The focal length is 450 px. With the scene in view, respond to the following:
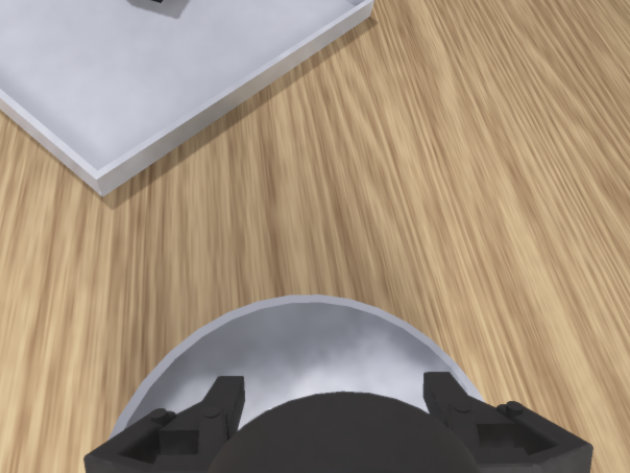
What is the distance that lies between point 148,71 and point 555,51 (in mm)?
309

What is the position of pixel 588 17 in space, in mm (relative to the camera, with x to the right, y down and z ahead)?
(245, -196, 396)

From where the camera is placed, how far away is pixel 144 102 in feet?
0.807

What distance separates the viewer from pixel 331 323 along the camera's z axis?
0.171m

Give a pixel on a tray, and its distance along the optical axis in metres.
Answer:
[148, 60], 0.263 metres

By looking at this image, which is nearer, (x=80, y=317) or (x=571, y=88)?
(x=80, y=317)

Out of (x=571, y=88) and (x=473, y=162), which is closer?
(x=473, y=162)

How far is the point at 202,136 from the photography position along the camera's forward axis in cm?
24.6

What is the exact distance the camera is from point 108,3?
28.1 centimetres

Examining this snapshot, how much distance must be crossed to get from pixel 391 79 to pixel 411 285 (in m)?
0.151

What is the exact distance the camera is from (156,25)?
27.9cm

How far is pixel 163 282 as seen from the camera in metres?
0.200

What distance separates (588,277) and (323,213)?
0.151 metres

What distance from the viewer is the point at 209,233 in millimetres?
217

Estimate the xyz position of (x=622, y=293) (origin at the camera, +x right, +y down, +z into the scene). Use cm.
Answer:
(16.9, 3.2, 24.5)

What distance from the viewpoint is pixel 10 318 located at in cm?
18.1

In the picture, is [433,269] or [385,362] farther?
[433,269]

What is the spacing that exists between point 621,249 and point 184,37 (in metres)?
0.292
